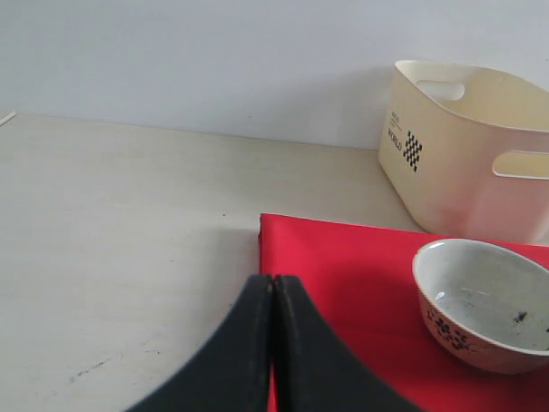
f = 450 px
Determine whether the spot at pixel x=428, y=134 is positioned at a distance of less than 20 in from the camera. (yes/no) yes
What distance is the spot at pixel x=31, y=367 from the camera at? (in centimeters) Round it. Estimated at 30 cm.
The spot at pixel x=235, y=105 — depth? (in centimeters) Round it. Depth: 61 cm.
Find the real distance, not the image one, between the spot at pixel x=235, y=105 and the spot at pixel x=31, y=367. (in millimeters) The distance is about 409 mm.
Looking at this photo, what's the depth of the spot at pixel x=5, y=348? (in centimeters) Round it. The depth is 31 cm.
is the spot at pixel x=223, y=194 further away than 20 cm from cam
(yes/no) yes
